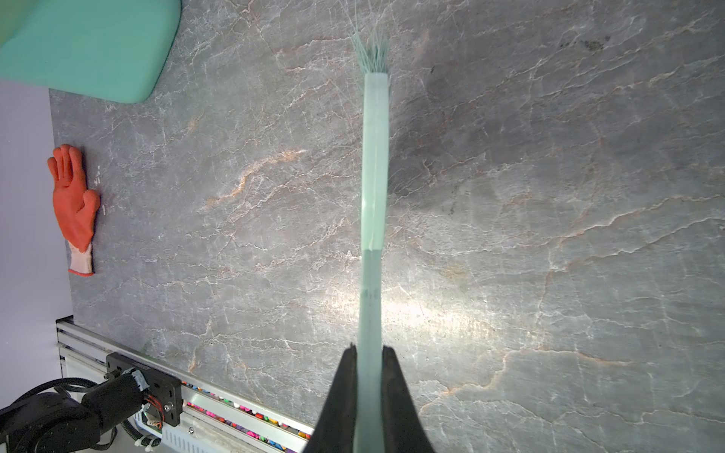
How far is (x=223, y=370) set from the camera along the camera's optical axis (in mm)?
356

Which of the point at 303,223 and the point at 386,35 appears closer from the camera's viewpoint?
the point at 386,35

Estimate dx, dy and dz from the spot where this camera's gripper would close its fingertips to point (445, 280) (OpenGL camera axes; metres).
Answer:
(0.071, -0.001, -0.134)

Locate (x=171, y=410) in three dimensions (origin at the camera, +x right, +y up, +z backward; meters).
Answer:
(-0.307, -0.283, -0.400)

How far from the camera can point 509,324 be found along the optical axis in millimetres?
211

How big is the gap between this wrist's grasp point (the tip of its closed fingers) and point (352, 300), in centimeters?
17.5

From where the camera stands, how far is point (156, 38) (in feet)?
1.041

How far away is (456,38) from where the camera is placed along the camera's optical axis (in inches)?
8.24

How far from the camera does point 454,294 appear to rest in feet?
0.742

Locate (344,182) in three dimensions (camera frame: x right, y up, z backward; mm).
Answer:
(-22, 35, -259)

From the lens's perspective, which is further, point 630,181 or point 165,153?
point 165,153

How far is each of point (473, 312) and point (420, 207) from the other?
9.7 centimetres

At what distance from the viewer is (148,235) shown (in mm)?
399

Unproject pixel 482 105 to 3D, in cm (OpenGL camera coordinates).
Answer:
(9.3, 8.5, -20.6)

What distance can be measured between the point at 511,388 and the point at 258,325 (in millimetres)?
281

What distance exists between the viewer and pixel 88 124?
44.5 cm

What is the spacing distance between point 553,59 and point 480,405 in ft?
0.886

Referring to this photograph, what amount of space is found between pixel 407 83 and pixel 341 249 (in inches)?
6.36

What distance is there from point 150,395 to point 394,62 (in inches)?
22.93

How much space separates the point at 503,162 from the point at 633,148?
0.260 ft

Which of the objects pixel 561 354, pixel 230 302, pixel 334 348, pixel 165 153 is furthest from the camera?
pixel 165 153

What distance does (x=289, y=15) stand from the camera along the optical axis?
26.9 cm

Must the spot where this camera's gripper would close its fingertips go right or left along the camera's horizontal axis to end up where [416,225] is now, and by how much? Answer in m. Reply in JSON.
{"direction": "right", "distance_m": 0.047}

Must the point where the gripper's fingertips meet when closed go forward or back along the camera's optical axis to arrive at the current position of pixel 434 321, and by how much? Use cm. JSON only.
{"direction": "forward", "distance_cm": 14.1}

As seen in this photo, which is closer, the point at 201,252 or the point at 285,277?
the point at 285,277

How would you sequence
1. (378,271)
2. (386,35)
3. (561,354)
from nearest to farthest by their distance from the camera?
(378,271)
(561,354)
(386,35)

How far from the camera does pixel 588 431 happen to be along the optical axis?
7.72 inches
